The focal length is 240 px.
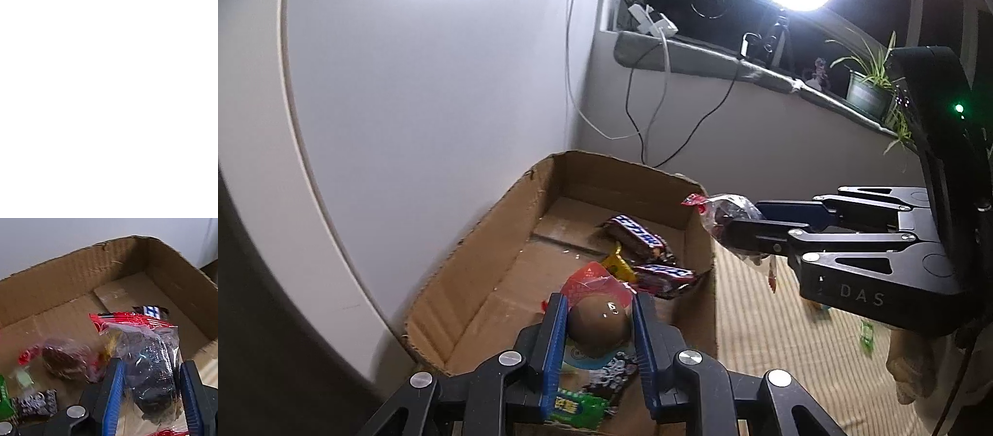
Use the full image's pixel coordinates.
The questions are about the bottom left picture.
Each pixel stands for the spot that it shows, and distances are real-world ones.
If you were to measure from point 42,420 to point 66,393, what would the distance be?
0.036 meters

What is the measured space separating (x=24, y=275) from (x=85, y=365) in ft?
0.396

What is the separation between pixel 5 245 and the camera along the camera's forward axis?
0.243m

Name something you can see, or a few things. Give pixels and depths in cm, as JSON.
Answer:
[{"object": "dark red packet", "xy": [65, 360], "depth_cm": 21.3}]

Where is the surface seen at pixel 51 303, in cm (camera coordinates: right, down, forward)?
(-7.0, -2.7, 28.8)

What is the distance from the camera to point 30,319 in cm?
28.1

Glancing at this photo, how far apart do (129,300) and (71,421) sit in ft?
0.747

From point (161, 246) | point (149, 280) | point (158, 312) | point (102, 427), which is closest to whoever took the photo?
point (102, 427)

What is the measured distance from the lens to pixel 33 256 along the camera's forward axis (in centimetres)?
27.7

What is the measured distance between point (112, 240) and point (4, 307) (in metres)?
0.150

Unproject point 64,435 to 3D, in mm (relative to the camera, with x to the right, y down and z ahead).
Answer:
(-15, 35, 71)

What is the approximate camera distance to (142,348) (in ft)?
0.394

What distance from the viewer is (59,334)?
0.268 meters

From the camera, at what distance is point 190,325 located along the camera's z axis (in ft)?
0.880

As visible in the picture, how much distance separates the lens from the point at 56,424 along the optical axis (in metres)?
0.076

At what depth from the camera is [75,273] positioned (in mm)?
280

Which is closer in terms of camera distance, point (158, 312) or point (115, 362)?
point (115, 362)

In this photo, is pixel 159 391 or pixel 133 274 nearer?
pixel 159 391
